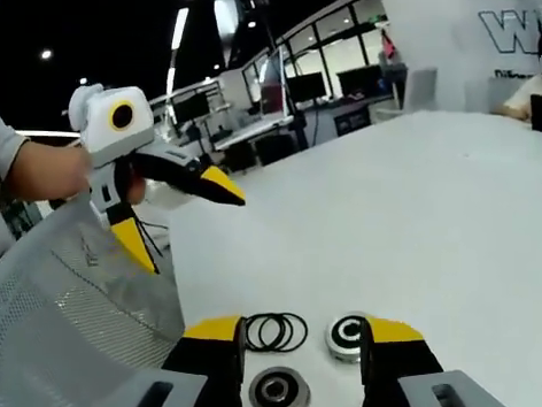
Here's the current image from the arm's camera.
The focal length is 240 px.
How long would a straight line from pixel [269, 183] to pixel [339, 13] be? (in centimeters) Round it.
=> About 374 cm.
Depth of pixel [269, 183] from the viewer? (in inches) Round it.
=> About 23 in.
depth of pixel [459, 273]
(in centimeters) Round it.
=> About 18 cm.
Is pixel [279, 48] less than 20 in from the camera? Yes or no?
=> No.
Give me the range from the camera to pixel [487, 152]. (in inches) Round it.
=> About 15 in.
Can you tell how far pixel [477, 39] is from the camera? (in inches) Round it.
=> About 46 in.
